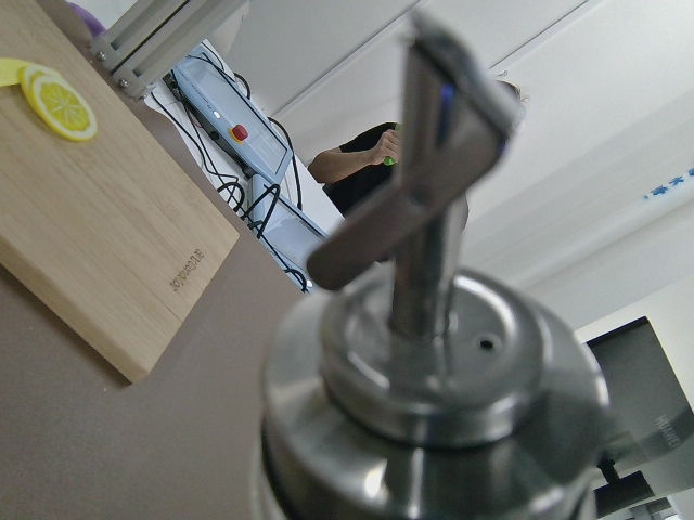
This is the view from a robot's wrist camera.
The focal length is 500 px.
Which sits closer to the camera, the spot at pixel column 4, row 353 or the spot at pixel column 376, row 231, in this frame? Return JSON. Answer: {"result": "spot at pixel column 376, row 231"}
The spot at pixel column 175, row 343 — depth, in mm? Return JSON. Answer: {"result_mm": 407}
The spot at pixel column 151, row 502 closer than the spot at pixel column 172, row 150? Return JSON. Answer: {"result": true}
How far into the scene is the spot at pixel column 607, row 29, counting from the camera, in mm? Return JSON. Answer: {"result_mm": 2139}
Estimate the camera's range to the spot at pixel column 284, row 92. In mm, please. Return JSON. Answer: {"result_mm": 2413}
